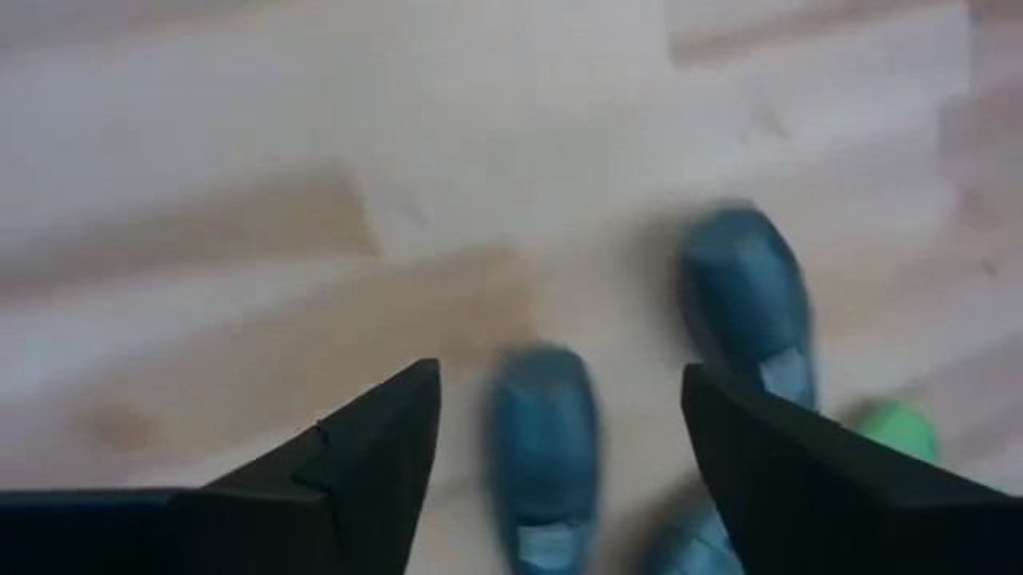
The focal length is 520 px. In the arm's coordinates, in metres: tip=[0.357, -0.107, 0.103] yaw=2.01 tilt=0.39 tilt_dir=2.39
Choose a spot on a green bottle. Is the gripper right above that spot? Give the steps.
Green bottle: pixel (895, 430)
Where the gripper would land: (454, 294)
Offset right in the picture ≈ 0.211 m
Offset up in the picture ≈ -0.077 m
Picture right, in the arm's axes = (cos(yaw), sin(yaw)) = (cos(2.01), sin(2.01)) = (-0.425, 0.905)
Picture up, in the arm's axes = (-sin(yaw), cos(yaw)) = (-0.905, -0.425)
Move = offset right × picture right + offset up × picture up = 0.211 × (-0.425, 0.905) + (-0.077) × (-0.905, -0.425) = (-0.020, 0.224) m
New position = tip + move = (0.357, -0.107) + (-0.020, 0.224) = (0.337, 0.117) m
Distance to move = √((-0.020)² + 0.224²) = 0.225 m
Lined up (within 0.02 m)? 0.225 ≥ 0.02, so no
